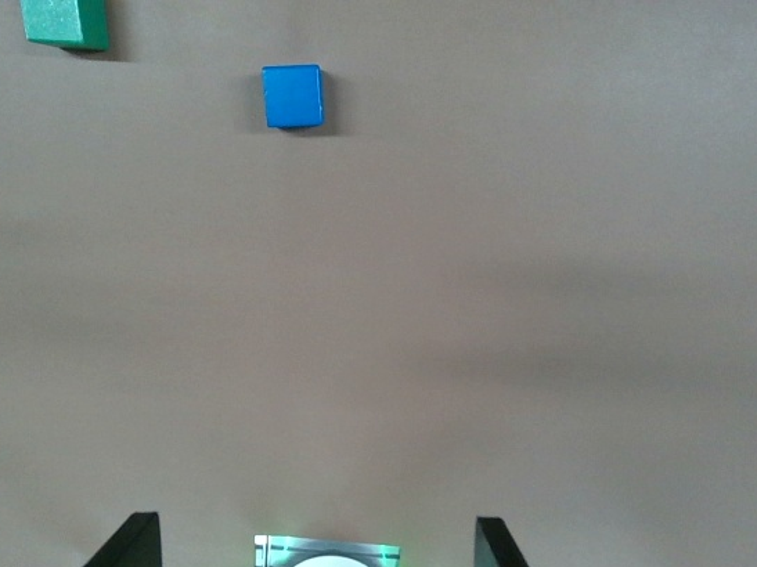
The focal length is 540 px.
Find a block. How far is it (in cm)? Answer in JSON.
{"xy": [292, 86], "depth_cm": 46.9}
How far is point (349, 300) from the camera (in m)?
0.59
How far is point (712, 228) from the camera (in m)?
0.56
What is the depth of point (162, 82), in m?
0.51
